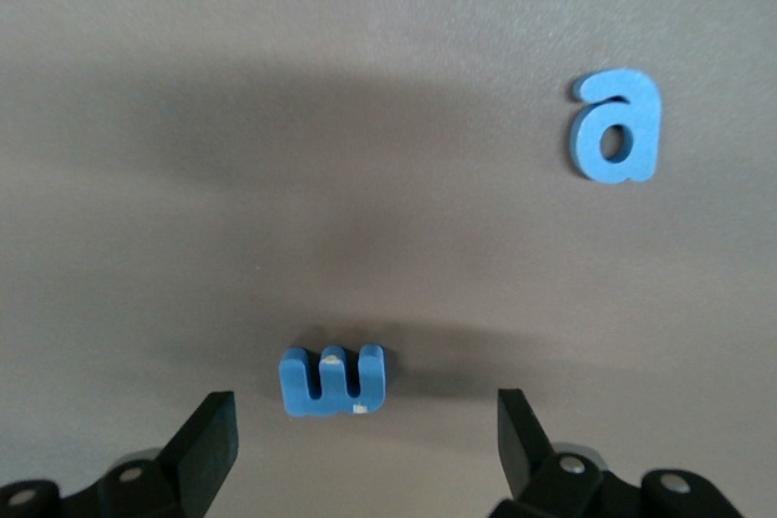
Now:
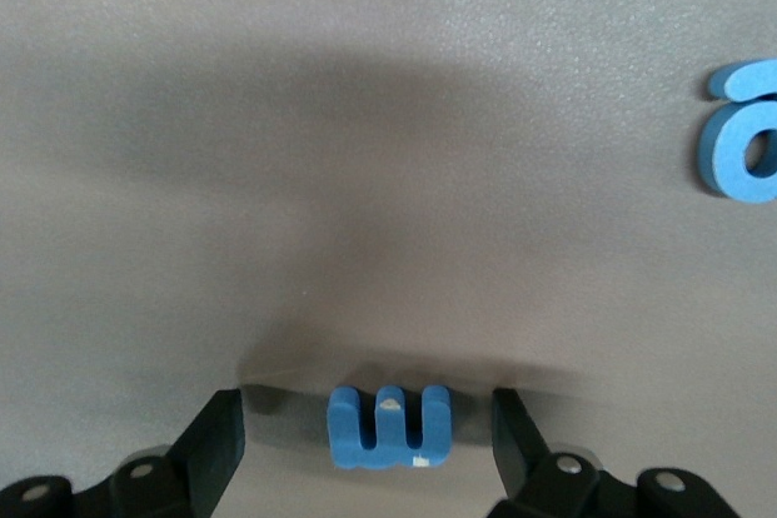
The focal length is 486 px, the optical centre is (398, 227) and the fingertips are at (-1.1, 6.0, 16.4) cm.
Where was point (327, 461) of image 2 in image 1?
[281, 410]
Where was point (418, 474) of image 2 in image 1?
[359, 419]
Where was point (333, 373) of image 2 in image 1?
[285, 335]
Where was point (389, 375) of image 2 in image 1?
[333, 336]
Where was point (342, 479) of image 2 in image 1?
[294, 426]
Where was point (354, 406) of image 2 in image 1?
[302, 363]
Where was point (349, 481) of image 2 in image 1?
[301, 426]
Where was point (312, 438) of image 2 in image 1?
[269, 391]
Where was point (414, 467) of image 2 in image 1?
[355, 413]
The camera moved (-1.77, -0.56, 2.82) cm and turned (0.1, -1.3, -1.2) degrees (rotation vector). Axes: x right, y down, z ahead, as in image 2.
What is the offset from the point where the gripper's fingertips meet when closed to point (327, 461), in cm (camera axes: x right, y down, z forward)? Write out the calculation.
Match in image 1: (281, 410)
Lens distortion: small
Without the rotation = (281, 410) rotated by (-0.1, 1.3, 1.2) degrees = (289, 408)
Disparity in y = 408 - 461 = -53 px
Pixels from centre = 408 - 227 = 181 px
Depth = (focal length · move down - pixels from centre · move ahead) / disparity = (486 · (-0.56) - 181 · 2.82) / (-53) = (-272.16 - 510.42) / (-53) = -782.58 / (-53) = 14.8 cm
Right of the camera = (x - centre x) · depth / focal length = (327 - 398) · 14.8 / 486 = -2.2 cm
Down from the camera = (y - centre y) · depth / focal length = (461 - 227) · 14.8 / 486 = 7.1 cm
From the fingertips = (right, down, depth) - fingertips = (-2.2, 7.1, 14.8) - (-1.1, 6.0, 16.4) = (-1.1, 1.1, -1.6) cm
Between the fingers? maybe
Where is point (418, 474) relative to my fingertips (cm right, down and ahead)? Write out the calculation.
Match in image 1: (359, 419)
Lens distortion: small
Without the rotation = (359, 419) rotated by (-0.1, 1.3, 1.2) degrees = (366, 419)
Disparity in y = 419 - 474 = -55 px
Pixels from centre = 419 - 227 = 192 px
Depth = (focal length · move down - pixels from centre · move ahead) / disparity = (486 · (-0.56) - 192 · 2.82) / (-55) = (-272.16 - 541.44) / (-55) = -813.6 / (-55) = 14.8 cm
Right of the camera = (x - centre x) · depth / focal length = (418 - 398) · 14.8 / 486 = 0.6 cm
Down from the camera = (y - centre y) · depth / focal length = (474 - 227) · 14.8 / 486 = 7.5 cm
From the fingertips = (right, down, depth) - fingertips = (0.6, 7.5, 14.8) - (-1.1, 6.0, 16.4) = (1.7, 1.5, -1.6) cm
Between the fingers? maybe
